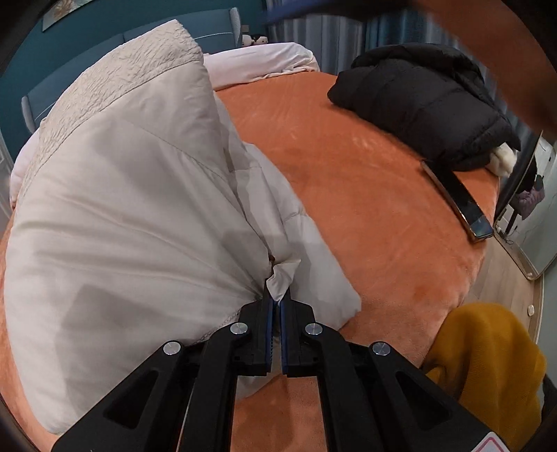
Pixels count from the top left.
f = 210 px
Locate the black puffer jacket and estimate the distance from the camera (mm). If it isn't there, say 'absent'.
(425, 104), 282 millimetres
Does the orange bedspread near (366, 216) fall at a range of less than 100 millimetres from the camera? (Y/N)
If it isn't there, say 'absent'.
N.
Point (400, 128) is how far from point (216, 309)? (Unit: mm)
442 millimetres.
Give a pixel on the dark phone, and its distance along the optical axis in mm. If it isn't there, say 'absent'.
(460, 202), 231 millimetres
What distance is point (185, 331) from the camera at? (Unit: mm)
80 millimetres.
